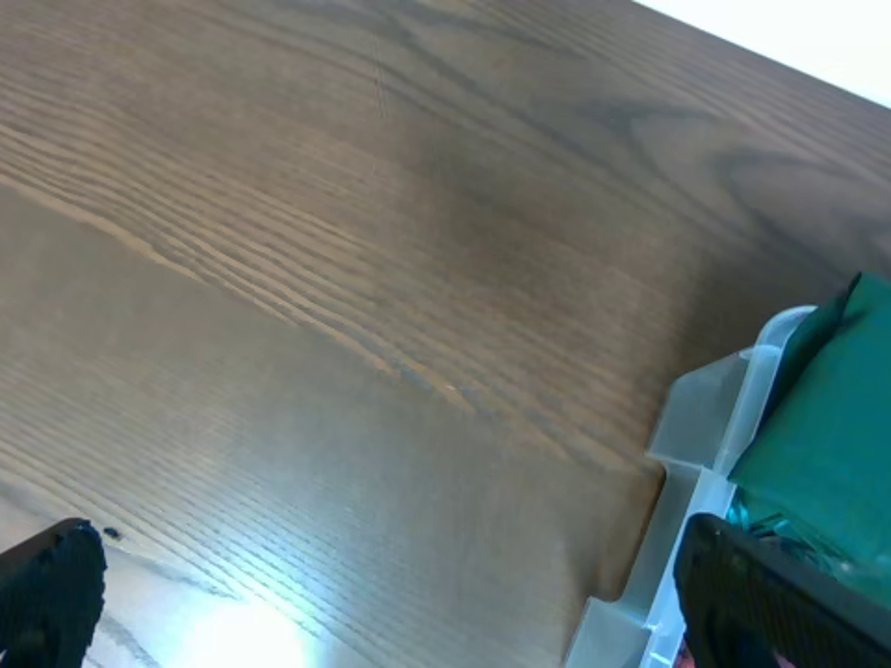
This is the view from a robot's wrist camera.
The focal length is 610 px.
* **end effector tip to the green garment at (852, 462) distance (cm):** 29.8
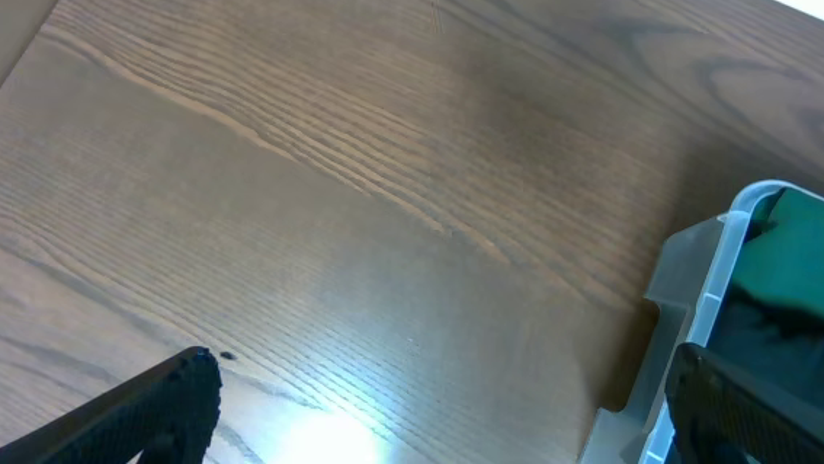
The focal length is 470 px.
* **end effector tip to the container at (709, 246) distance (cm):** 29.0
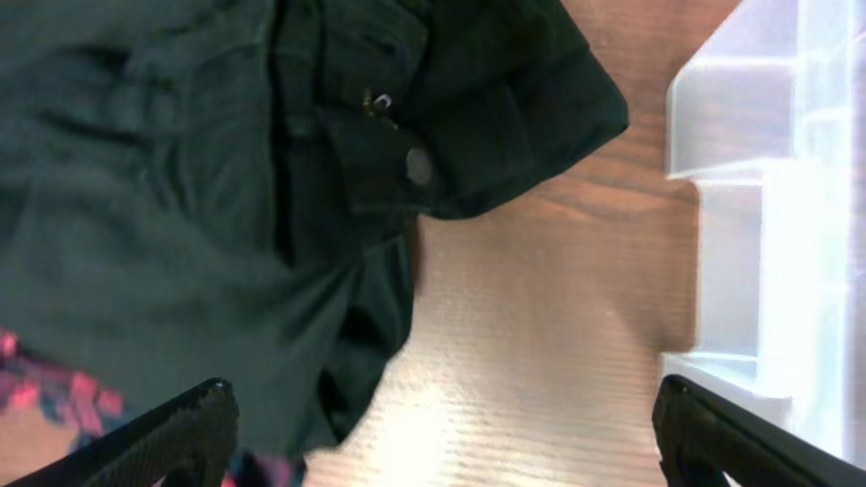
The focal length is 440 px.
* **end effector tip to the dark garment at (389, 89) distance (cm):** 15.6
